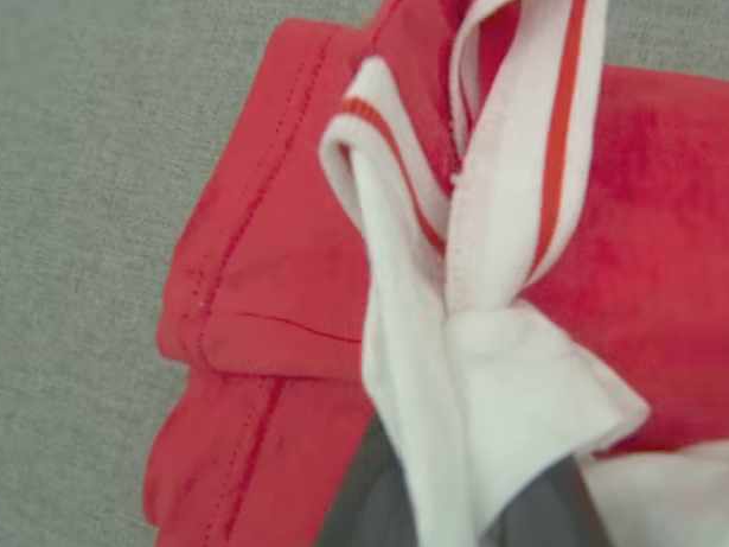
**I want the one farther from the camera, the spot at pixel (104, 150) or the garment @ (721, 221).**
spot at pixel (104, 150)

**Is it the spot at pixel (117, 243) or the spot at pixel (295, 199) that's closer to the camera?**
spot at pixel (295, 199)

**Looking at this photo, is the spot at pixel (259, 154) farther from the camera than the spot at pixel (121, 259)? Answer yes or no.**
no

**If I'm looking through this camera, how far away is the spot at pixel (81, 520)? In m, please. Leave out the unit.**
0.181

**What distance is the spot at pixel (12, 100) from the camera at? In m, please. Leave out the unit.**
0.233

